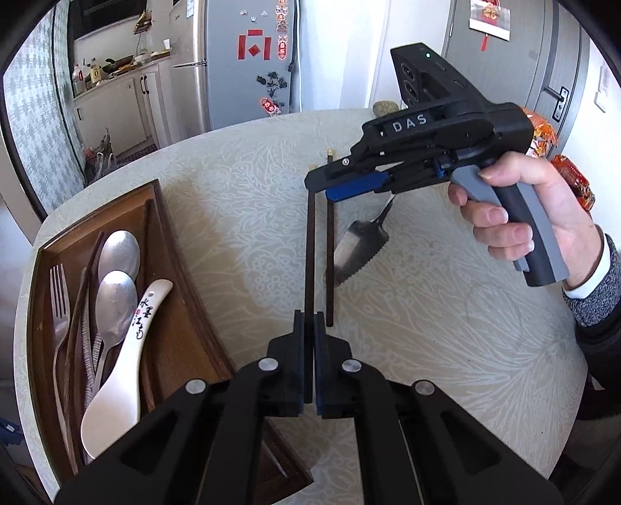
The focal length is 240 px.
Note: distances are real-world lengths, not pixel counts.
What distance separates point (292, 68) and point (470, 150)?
3.037ft

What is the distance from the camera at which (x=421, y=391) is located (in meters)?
0.06

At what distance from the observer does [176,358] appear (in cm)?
11.9

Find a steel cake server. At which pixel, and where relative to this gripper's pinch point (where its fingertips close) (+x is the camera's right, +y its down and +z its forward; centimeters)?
(361,245), offset (4.5, -4.5, 6.7)

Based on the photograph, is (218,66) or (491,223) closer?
(491,223)

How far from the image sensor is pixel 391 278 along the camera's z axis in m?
0.18

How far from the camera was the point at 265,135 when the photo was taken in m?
0.33

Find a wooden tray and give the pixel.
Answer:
(183, 311)

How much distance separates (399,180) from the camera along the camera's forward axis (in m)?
0.18

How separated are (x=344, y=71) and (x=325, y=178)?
779 mm

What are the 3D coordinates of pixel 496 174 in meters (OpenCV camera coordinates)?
(0.128, -0.056, 0.118)

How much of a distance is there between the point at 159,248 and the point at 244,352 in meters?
0.11

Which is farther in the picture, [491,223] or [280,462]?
[491,223]

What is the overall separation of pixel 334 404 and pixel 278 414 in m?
0.02

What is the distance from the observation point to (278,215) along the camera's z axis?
0.21 m

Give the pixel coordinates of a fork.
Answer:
[60,307]

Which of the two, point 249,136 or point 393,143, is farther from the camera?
point 249,136

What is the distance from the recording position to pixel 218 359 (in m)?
0.10

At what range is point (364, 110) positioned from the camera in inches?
18.59

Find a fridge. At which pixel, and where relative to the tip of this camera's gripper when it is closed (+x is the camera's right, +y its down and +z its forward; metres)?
(248, 58), offset (-0.209, -0.728, 0.470)

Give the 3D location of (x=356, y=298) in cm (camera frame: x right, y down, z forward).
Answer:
(3.4, 2.9, 16.6)

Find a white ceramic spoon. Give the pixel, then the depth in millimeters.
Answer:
(120, 381), 90 millimeters
